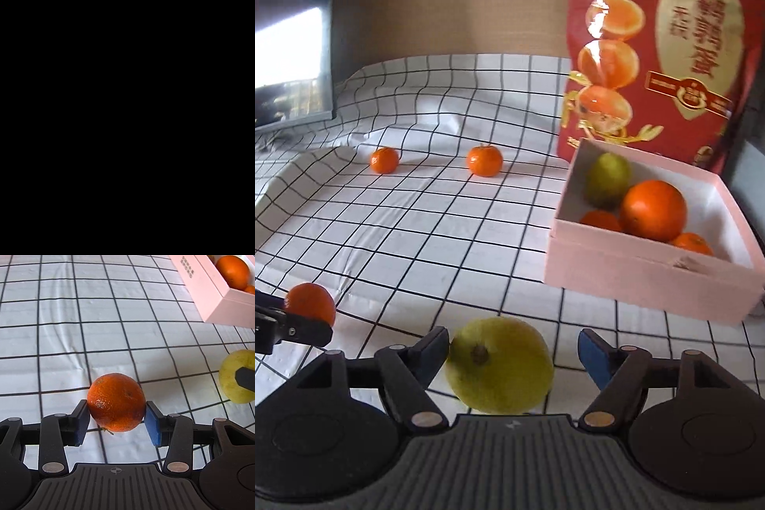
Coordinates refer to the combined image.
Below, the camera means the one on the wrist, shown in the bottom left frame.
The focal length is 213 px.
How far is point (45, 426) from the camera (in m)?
0.087
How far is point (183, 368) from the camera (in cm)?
23.1
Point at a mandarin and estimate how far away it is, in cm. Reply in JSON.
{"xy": [115, 402], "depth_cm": 13.3}
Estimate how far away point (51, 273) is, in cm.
26.9
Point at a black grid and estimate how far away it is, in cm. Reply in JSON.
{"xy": [29, 315], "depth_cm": 22.3}
